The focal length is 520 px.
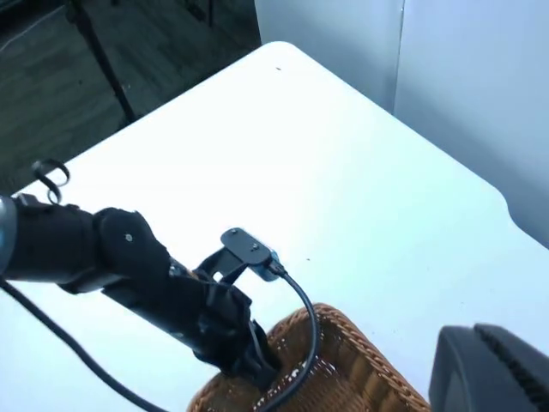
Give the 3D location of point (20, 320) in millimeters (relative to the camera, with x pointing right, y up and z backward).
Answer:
(-325, -128, -678)

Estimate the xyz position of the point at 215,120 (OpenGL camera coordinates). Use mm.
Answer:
(-92, 159, -829)

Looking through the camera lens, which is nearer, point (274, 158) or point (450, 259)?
point (450, 259)

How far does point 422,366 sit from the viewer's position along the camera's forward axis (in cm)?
58.3

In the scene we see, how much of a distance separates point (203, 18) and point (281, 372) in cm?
201.3

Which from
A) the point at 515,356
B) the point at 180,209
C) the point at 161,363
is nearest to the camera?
the point at 515,356

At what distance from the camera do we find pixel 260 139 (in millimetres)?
796

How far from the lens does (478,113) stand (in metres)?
0.737

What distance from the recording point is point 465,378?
9.6 centimetres

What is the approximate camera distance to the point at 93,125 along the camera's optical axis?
1.991 metres

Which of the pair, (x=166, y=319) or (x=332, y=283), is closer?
(x=166, y=319)

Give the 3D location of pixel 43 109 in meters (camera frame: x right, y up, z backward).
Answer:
(-0.906, 0.439, -2.076)

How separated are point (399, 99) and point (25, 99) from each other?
1753 mm

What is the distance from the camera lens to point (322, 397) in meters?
0.575

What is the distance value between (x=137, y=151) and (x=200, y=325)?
0.431 m

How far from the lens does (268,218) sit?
2.346ft

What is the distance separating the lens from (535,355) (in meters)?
0.103

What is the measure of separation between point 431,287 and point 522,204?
0.242 meters

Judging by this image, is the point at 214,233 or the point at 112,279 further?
the point at 214,233

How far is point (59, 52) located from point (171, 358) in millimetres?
2028

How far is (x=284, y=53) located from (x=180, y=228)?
37.4 centimetres

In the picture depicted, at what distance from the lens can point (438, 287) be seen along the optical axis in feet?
2.073

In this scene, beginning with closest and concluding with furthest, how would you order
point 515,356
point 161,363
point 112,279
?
point 515,356, point 112,279, point 161,363
